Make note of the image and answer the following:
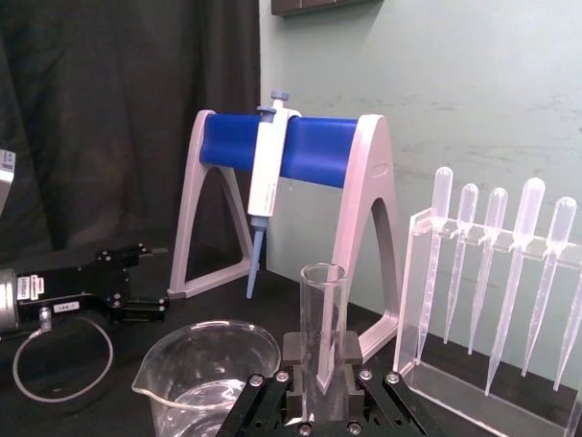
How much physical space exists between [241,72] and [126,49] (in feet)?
0.810

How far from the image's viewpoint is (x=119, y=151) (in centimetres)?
78.9

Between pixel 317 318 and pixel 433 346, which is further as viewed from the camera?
pixel 433 346

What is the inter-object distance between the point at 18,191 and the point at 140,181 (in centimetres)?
22.8

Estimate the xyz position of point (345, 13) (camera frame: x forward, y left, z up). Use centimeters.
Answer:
(75.9, -11.0, 41.2)

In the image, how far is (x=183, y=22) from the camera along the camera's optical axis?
0.789 m

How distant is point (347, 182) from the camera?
0.360 m

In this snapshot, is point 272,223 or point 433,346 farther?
point 272,223

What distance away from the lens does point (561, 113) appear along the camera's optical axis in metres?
0.577

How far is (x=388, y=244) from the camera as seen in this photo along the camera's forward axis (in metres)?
0.428

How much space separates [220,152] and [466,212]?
1.046 feet

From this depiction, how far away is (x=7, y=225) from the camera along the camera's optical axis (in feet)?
2.216

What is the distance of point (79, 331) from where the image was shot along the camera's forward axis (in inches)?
18.97

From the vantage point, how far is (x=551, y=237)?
285 mm

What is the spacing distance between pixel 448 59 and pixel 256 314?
0.541 m

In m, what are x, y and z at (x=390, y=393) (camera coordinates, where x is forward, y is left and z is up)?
(0.134, -0.036, -0.063)

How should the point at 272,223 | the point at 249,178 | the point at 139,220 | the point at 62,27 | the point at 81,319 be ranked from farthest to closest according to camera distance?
1. the point at 272,223
2. the point at 249,178
3. the point at 139,220
4. the point at 62,27
5. the point at 81,319
